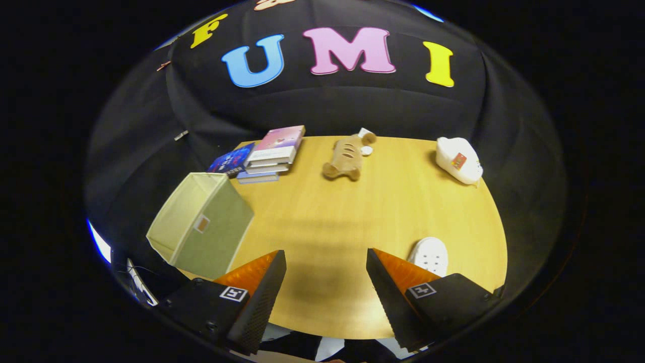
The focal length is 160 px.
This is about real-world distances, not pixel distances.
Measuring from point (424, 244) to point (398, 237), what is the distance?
0.222ft

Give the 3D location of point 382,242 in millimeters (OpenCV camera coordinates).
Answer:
(123, 139, 338)

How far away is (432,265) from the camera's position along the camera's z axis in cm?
24.0

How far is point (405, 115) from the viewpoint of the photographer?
641 millimetres

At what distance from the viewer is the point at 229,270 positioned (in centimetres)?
32.2

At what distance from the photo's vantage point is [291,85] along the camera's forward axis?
0.602m

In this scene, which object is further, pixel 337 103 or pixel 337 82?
pixel 337 103

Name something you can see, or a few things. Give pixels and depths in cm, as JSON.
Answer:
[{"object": "wooden table", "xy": [352, 212], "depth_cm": 41.6}, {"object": "plush toy", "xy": [346, 159], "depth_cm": 48.8}, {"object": "fabric storage box", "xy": [201, 224], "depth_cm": 26.6}]

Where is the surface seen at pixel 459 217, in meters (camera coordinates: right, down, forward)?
(0.353, 0.091, 0.333)

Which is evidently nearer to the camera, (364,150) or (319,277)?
(319,277)

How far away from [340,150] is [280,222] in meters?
0.313

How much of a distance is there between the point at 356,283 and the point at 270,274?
0.833 ft

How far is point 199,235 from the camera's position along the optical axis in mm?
257

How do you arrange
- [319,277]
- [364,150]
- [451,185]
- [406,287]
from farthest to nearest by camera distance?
[364,150] → [451,185] → [319,277] → [406,287]

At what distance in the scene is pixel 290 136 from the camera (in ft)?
1.961

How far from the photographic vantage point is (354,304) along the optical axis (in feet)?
0.787

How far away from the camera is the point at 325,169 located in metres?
0.495

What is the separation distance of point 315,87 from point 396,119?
407 millimetres
